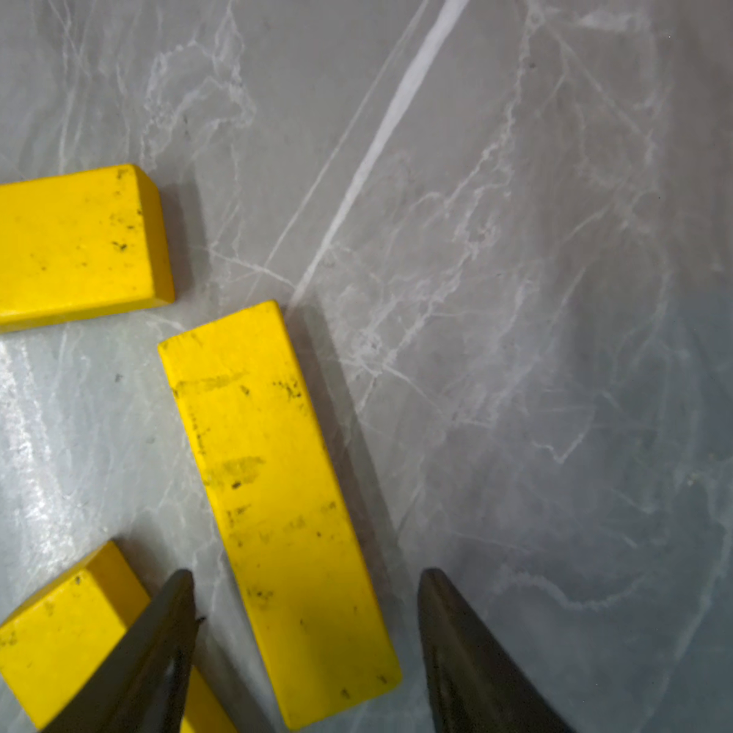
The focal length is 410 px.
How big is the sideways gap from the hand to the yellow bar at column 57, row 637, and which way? Probably 5.8 centimeters to the left.
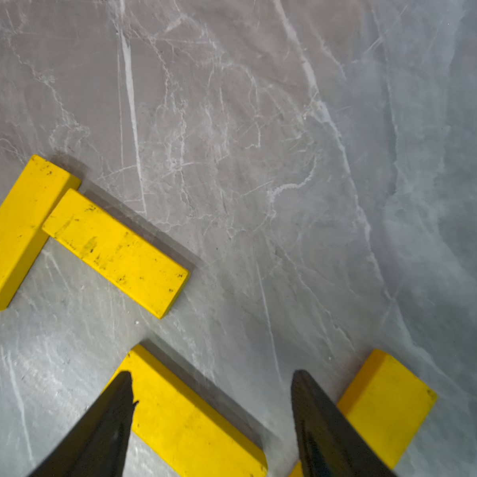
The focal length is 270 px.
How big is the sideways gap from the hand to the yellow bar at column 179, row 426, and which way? Probably 1.8 centimeters to the left.
